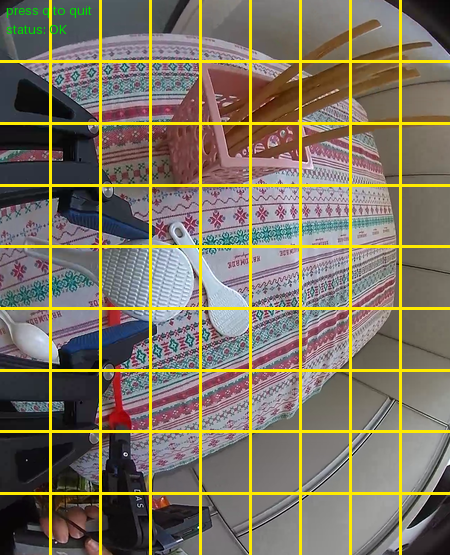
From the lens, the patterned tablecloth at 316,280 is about 320 mm away.
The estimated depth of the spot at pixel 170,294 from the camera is 115 mm.
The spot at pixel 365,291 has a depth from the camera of 410 mm.
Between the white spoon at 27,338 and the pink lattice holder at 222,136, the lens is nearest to the pink lattice holder.
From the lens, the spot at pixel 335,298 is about 355 mm away.
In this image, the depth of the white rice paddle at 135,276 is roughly 109 mm.
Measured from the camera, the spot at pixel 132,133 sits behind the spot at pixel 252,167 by 46 mm.
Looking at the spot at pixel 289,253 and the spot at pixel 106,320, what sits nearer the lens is the spot at pixel 106,320.
